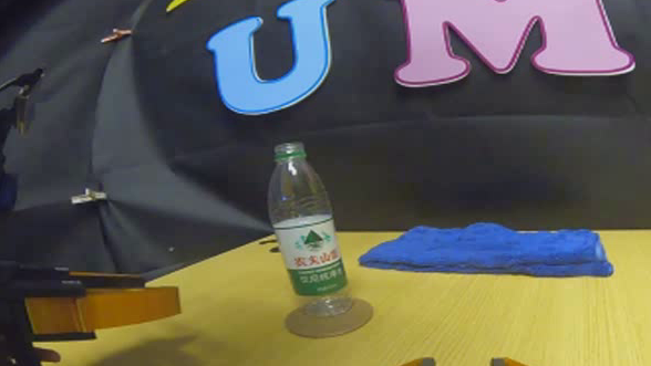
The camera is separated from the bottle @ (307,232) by 0.356 meters.
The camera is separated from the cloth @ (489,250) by 0.447 meters.
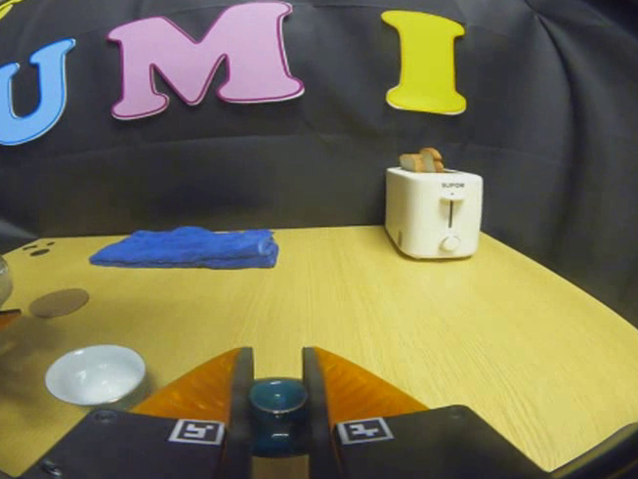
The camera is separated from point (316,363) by 0.125 meters.
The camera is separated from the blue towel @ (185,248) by 0.531 meters.
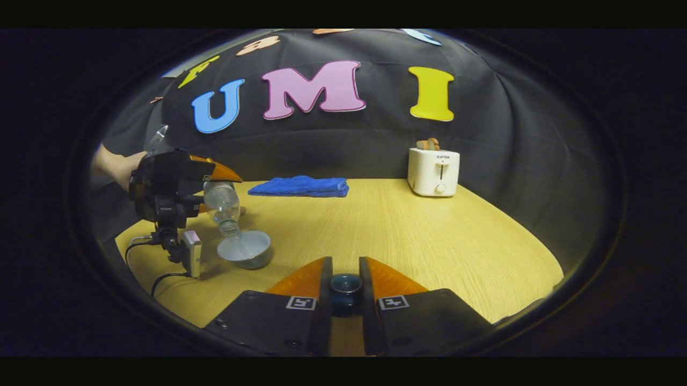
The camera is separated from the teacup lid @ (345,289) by 0.096 meters.
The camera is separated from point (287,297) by 0.071 meters.
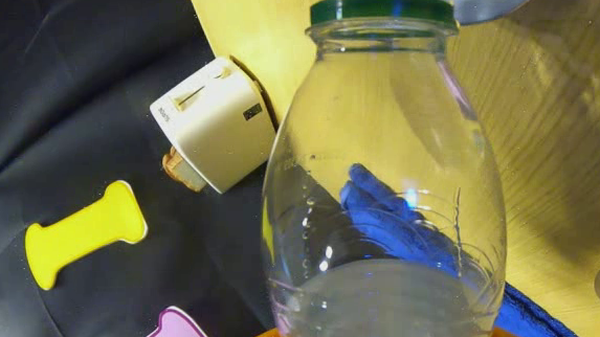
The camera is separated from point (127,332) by 0.439 meters.
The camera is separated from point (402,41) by 0.070 meters.
